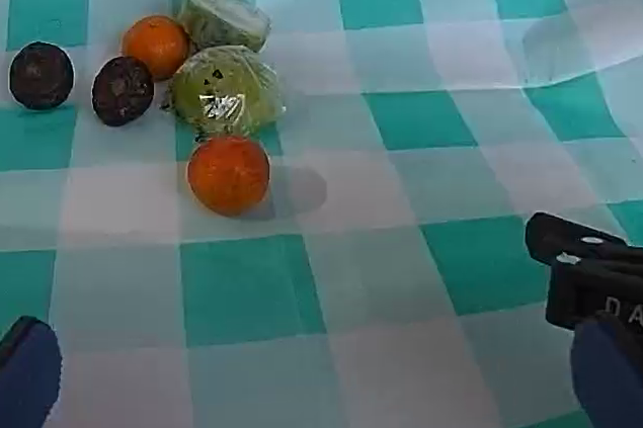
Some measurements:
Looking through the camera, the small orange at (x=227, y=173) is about 27.4 centimetres away.
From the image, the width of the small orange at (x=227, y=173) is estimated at 3.7 centimetres.
